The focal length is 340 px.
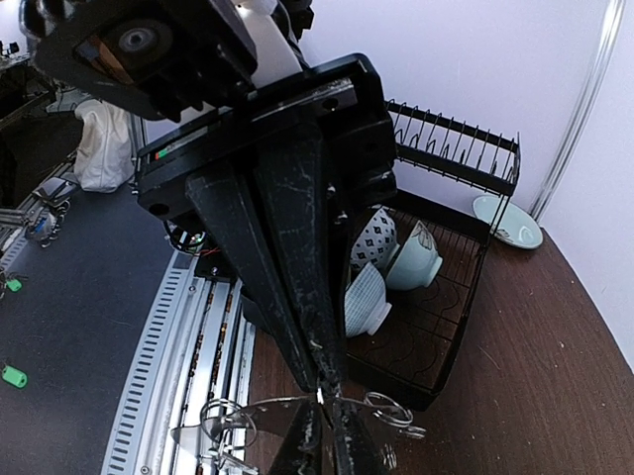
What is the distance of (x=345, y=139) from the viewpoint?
12.6 cm

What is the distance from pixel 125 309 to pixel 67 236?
24.2cm

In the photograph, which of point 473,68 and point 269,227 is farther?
point 473,68

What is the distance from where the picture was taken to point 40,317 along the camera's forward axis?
0.380m

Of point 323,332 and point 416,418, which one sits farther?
point 416,418

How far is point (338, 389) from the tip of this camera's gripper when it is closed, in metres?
0.009

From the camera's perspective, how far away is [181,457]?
29.4 cm

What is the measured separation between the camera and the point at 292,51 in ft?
0.344

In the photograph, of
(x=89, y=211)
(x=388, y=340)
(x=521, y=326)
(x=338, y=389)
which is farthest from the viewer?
(x=89, y=211)

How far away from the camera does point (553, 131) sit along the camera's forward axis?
0.672m

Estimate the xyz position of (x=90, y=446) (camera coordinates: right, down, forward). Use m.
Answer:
(-0.267, 0.246, 0.271)

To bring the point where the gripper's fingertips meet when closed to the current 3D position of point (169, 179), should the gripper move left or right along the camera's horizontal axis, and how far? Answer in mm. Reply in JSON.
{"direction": "left", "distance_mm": 54}

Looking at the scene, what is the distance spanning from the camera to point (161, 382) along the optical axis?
0.359m

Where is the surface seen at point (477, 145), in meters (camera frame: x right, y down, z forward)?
(0.324, -0.184, 0.628)

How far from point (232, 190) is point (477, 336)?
0.497 m

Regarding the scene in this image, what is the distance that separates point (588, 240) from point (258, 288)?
2.664 ft

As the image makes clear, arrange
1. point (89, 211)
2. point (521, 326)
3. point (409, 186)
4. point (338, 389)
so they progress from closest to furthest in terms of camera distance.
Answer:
point (338, 389) < point (521, 326) < point (89, 211) < point (409, 186)

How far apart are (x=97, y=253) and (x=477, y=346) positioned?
0.650 metres

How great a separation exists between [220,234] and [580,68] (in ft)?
2.904

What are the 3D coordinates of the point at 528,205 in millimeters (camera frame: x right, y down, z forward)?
(580, -83, 816)

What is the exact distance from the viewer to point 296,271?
95mm

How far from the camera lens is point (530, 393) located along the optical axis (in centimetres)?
39.7

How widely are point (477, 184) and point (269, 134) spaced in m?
0.339

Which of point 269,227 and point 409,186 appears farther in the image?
point 409,186

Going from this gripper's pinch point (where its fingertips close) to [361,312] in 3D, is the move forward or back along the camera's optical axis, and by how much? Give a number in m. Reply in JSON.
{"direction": "forward", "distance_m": 0.300}

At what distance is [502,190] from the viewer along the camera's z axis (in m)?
0.362

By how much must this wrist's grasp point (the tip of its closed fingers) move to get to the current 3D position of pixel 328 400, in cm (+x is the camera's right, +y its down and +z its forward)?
(0.1, -0.4, 0.3)
